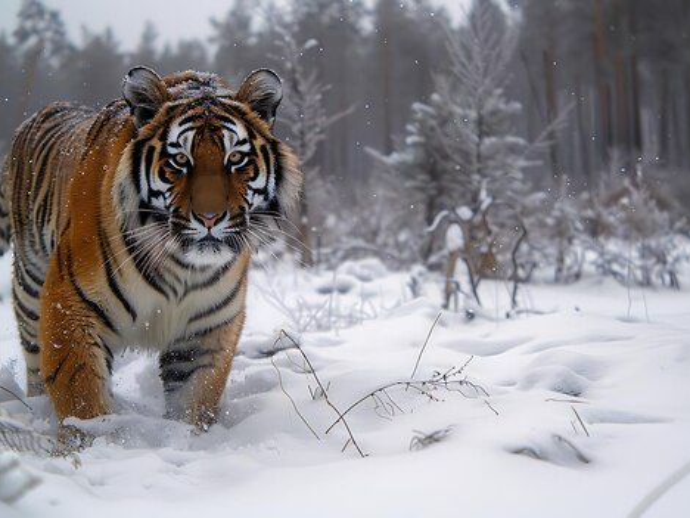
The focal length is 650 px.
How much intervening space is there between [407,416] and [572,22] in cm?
3101

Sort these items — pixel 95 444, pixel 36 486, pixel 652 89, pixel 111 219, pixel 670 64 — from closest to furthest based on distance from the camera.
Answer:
pixel 36 486
pixel 95 444
pixel 111 219
pixel 670 64
pixel 652 89

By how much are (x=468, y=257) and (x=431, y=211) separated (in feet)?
17.8

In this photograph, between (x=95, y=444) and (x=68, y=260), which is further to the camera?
(x=68, y=260)

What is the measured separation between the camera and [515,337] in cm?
397

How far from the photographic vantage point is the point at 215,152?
2.77 m

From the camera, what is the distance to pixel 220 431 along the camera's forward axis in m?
2.79

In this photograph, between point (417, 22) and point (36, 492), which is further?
point (417, 22)

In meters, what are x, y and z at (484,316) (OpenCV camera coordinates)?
(1.06, 0.44, 4.96)

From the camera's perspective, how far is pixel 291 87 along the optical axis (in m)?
12.5

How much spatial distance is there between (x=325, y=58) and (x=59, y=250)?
36.1 metres

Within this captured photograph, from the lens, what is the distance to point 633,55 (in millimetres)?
27649

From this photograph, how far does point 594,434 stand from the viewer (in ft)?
7.09

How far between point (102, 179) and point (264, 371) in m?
1.31

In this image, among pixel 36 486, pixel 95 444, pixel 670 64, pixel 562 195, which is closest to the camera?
pixel 36 486

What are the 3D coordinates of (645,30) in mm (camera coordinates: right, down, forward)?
(13351, -10173, 29060)

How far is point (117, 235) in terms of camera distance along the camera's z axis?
2.80 meters

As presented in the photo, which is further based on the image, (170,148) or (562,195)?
(562,195)

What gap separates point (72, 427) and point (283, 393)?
99 cm

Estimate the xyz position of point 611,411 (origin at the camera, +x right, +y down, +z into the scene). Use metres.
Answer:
(0.97, 0.55, 2.38)

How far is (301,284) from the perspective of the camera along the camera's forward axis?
9.36 m

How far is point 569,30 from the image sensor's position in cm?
3016

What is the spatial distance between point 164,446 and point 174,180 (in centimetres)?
108
